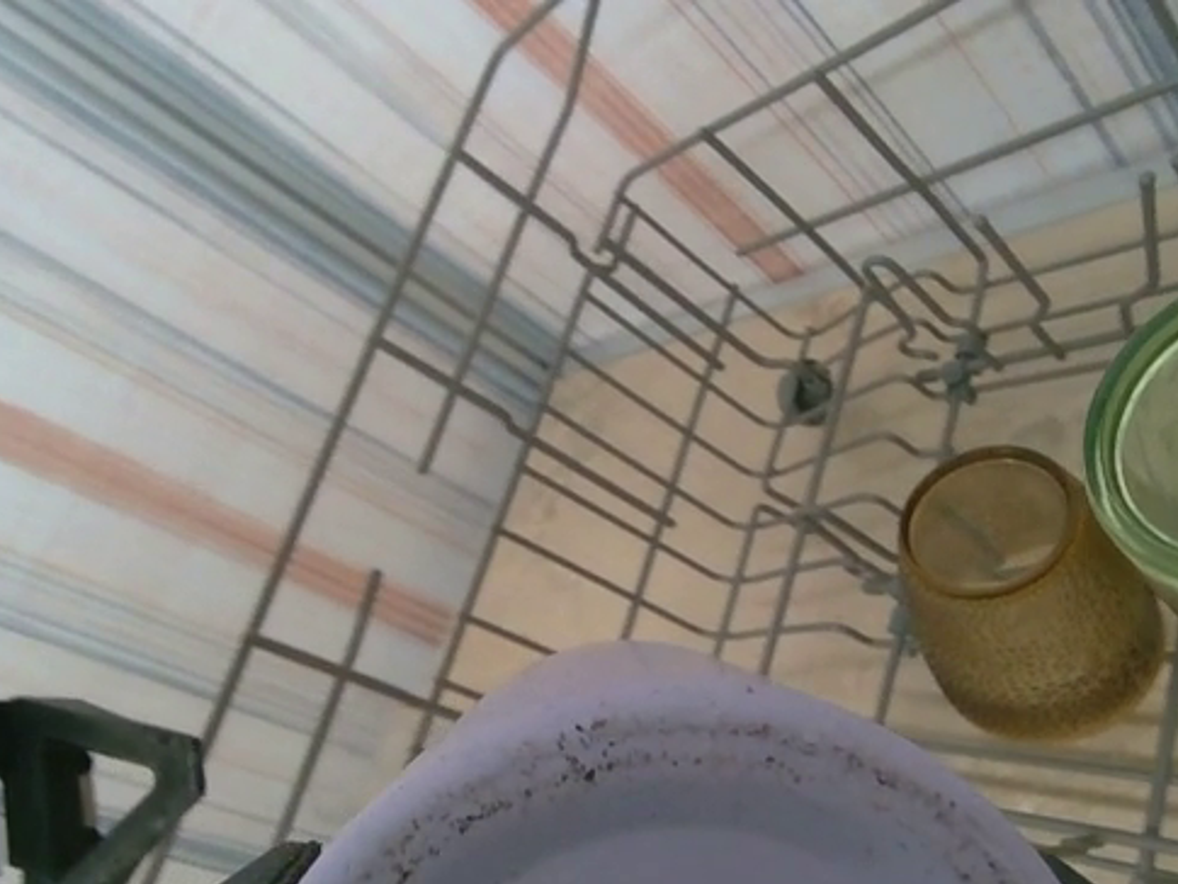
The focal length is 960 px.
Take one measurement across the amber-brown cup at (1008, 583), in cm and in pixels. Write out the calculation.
True size: about 9.3 cm
Opposite edges: (935, 472), (1102, 725)
Apparent size = sqrt((1102 - 935)^2 + (725 - 472)^2) = 303 px
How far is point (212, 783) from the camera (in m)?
0.715
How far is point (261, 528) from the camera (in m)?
0.736
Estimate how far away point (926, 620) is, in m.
0.276
